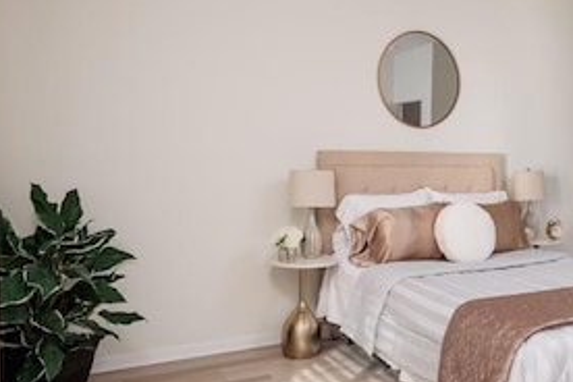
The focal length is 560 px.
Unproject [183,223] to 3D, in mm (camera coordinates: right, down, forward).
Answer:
(-571, 189, 3641)

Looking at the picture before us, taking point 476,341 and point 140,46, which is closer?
point 476,341

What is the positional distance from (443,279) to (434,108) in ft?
5.65

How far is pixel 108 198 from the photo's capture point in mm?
3517

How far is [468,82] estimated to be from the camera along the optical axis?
427cm

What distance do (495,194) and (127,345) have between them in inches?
103

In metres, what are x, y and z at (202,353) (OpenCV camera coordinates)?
(-0.46, 0.99, 3.68)

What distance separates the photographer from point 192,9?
3.61m

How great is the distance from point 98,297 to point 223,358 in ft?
3.15

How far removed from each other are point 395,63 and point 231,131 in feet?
4.28

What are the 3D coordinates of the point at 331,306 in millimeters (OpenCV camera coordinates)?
(316, 732, 3642)

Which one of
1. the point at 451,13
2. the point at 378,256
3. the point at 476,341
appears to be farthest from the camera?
the point at 451,13

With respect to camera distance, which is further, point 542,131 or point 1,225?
point 542,131

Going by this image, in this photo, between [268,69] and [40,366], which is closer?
[40,366]

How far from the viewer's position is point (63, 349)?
9.91 ft

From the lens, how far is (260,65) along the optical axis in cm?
375

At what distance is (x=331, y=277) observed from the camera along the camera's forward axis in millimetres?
3693

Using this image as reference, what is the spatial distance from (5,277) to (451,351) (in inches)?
78.5

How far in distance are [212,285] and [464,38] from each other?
262 cm

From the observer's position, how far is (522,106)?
14.6 feet

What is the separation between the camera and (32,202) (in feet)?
10.7

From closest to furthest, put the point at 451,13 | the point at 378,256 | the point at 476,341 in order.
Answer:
the point at 476,341
the point at 378,256
the point at 451,13

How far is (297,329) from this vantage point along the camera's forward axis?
3.53 m
